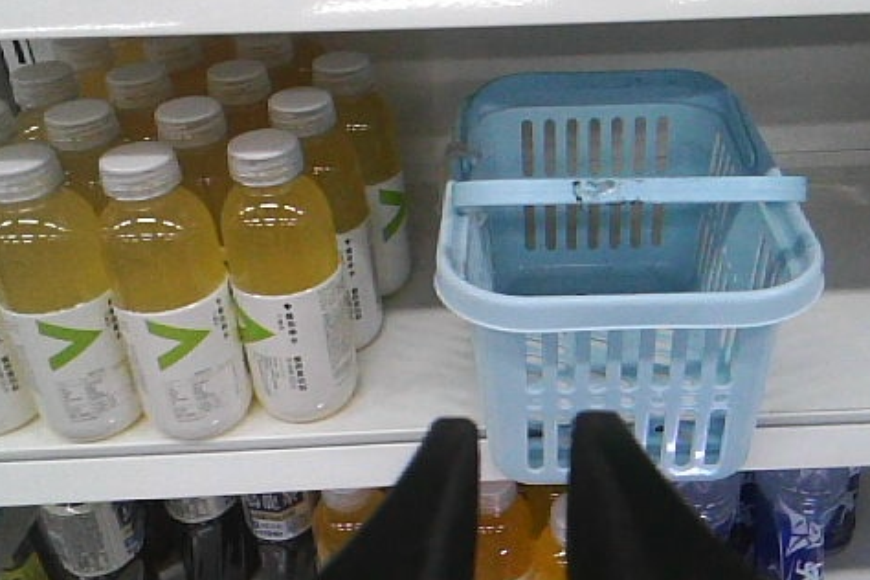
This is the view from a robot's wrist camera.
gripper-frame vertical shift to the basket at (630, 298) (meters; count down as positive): 0.107
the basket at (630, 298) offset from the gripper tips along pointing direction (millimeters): 291
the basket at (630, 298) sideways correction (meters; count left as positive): -0.055
